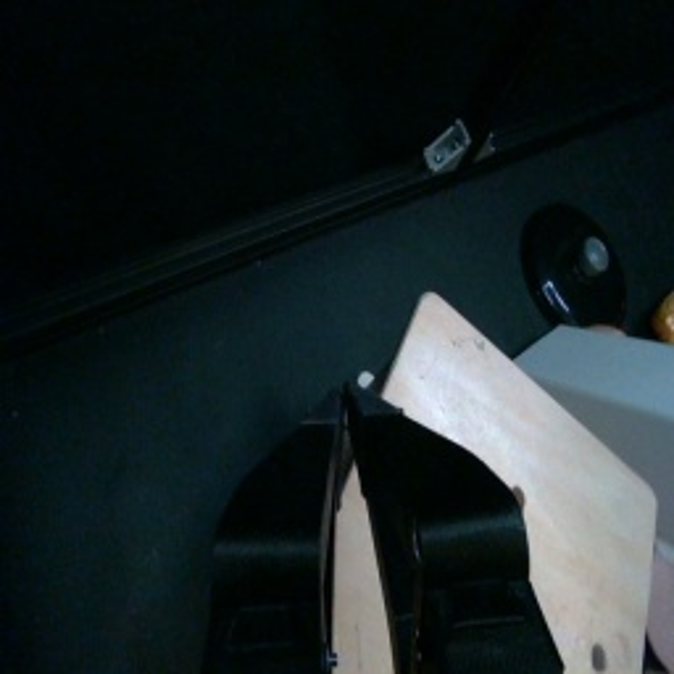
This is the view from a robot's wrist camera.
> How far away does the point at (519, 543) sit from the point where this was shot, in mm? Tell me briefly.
From the viewpoint of this photo, the point at (519, 543) is 72 millimetres away.
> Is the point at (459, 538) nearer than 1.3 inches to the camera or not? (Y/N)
N.
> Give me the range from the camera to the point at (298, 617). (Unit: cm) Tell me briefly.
The camera is separated from the point at (298, 617) by 6.9 centimetres.
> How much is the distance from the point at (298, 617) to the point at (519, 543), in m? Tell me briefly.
Measured point to point, the point at (298, 617) and the point at (519, 543) are 0.039 metres apart.
